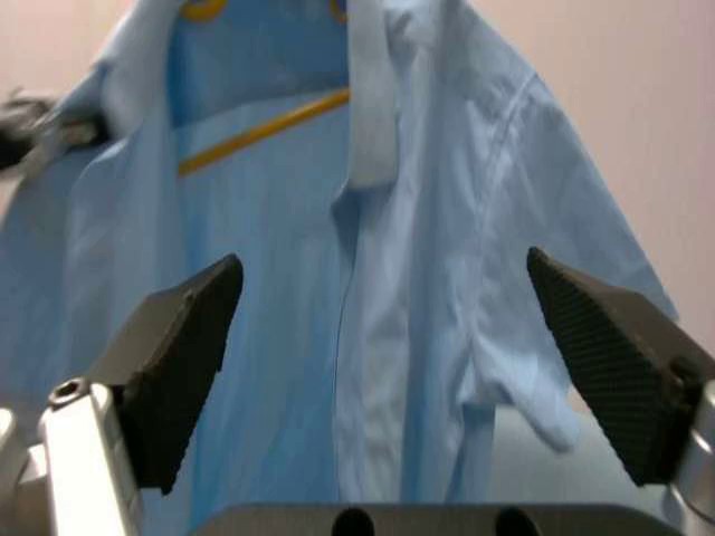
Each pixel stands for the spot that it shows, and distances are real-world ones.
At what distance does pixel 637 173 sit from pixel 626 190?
0.88 inches

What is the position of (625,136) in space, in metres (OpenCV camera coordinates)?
(0.407, -0.151, 0.538)

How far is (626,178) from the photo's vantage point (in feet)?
1.760

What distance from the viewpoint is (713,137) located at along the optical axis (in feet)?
1.619

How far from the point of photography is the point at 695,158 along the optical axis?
501mm

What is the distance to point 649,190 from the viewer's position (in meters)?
0.522

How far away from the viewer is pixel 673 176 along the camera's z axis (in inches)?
20.10

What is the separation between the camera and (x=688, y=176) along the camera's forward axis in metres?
0.503

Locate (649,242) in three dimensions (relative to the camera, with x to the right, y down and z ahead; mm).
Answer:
(430, -31, 521)

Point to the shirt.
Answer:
(425, 223)

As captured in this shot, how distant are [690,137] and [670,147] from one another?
2.3 centimetres

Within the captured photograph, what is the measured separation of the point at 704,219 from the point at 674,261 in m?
0.054

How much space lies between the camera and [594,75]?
551 millimetres

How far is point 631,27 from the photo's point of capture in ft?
1.757
